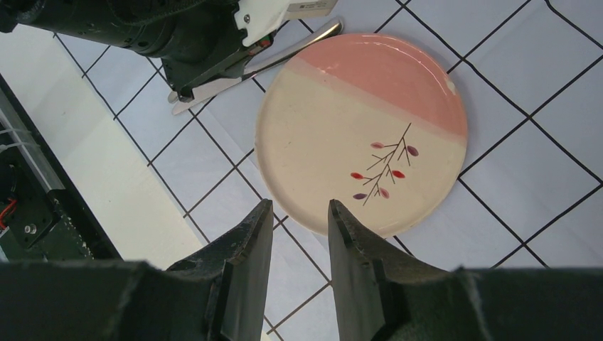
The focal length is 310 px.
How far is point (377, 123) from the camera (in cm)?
30.8
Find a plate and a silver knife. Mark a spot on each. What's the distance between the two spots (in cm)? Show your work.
Plate: at (360, 133), depth: about 31.2 cm
Silver knife: at (331, 28), depth: about 32.8 cm
Gap in the image plane: about 11.8 cm
Depth gap = 32.8 - 31.2 = 1.6 cm
Distance = sqrt(gap in the image plane^2 + depth gap^2) = sqrt(11.8^2 + 1.6^2) = 11.9 cm
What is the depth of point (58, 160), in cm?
41.9
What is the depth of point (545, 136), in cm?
27.5
